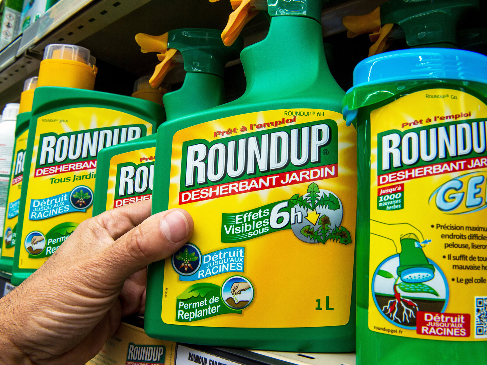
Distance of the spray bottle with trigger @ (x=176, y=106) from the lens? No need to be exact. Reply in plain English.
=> The camera is 0.47 meters from the spray bottle with trigger @ (x=176, y=106).
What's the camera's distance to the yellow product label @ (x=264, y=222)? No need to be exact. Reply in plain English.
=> Depth: 0.35 meters.
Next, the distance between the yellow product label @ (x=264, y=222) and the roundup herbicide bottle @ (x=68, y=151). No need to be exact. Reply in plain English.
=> Approximately 0.23 meters.
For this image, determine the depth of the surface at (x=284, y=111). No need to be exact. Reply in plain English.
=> Approximately 0.36 meters.
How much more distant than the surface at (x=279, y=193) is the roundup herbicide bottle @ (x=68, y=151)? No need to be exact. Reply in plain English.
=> The gap is 0.15 meters.
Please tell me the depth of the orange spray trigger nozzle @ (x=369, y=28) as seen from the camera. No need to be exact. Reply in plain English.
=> The orange spray trigger nozzle @ (x=369, y=28) sits about 0.40 meters away.
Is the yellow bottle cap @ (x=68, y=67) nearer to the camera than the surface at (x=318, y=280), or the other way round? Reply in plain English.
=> That's the surface at (x=318, y=280).
